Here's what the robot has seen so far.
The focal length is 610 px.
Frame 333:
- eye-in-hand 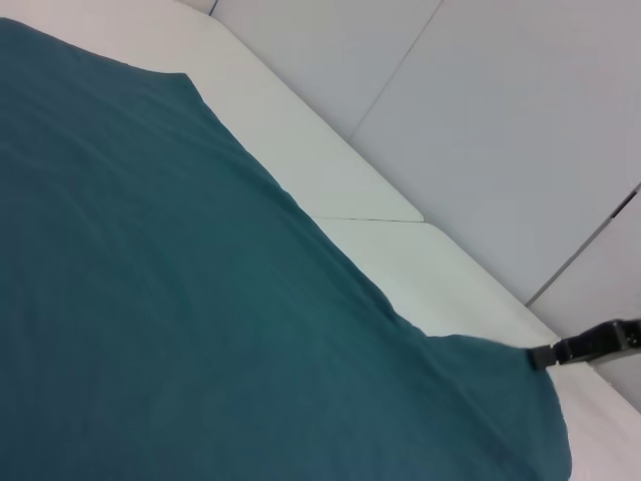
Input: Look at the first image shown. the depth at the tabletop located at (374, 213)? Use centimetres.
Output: It's roughly 78.1 cm from the lens.
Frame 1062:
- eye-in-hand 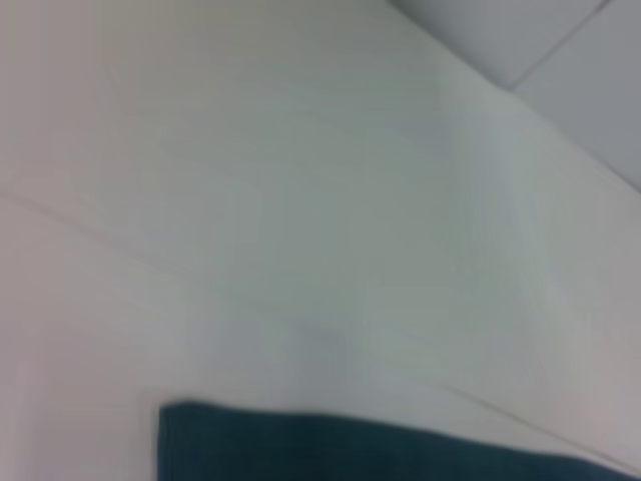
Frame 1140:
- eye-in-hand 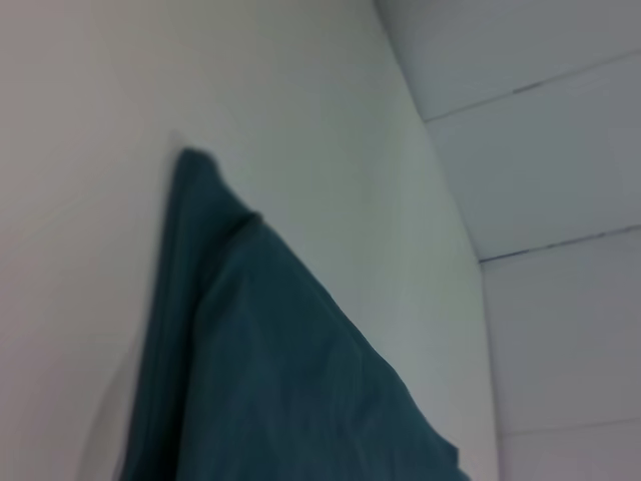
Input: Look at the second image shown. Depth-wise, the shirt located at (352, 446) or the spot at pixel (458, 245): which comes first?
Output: The shirt located at (352, 446), I think.
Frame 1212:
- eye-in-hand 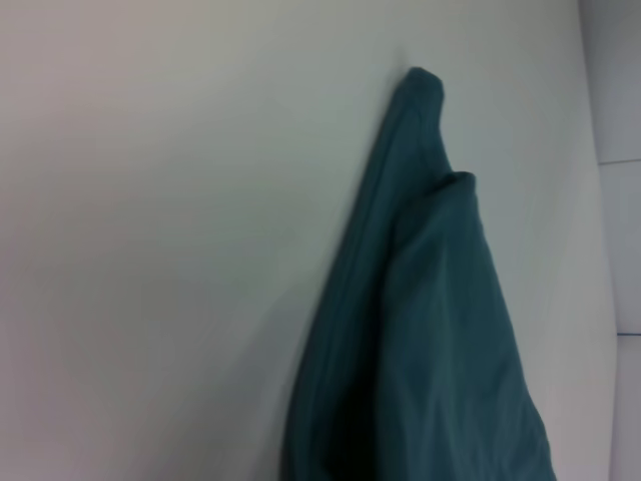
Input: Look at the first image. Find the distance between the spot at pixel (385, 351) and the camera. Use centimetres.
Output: That's 50.2 cm.
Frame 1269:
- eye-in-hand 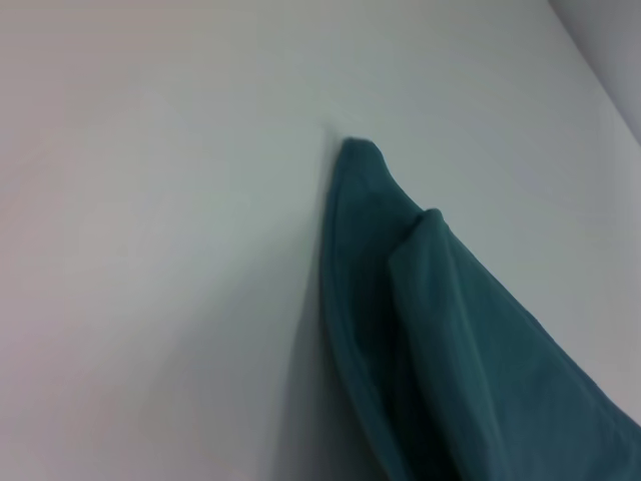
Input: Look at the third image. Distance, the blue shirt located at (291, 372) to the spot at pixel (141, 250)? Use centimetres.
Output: Roughly 14.7 cm in a straight line.
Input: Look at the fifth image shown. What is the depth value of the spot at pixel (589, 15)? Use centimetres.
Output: It's about 84.6 cm away.
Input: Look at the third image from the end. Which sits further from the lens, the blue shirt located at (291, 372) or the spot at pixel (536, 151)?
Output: The more distant is the spot at pixel (536, 151).
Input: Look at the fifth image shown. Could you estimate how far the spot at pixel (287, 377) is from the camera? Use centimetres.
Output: 21.9 cm.
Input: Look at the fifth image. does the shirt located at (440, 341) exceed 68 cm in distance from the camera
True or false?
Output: false
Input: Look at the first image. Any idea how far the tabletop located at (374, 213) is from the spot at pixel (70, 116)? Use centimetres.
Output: I get 39.0 cm.
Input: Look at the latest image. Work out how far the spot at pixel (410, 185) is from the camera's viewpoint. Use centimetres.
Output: 34.3 cm or so.
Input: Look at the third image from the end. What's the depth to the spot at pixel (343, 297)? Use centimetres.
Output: The camera is 50.6 cm from the spot at pixel (343, 297).
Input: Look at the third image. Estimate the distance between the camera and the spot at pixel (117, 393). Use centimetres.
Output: Maybe 24.5 cm.
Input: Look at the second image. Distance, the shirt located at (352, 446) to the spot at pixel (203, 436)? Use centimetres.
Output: Somewhere around 8.9 cm.
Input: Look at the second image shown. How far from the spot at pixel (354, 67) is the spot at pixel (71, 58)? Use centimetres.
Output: roughly 31.6 cm
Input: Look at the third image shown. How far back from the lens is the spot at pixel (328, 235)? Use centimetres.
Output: Depth: 50.6 cm.
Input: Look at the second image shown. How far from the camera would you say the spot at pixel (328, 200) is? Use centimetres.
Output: I'd say 44.8 cm.
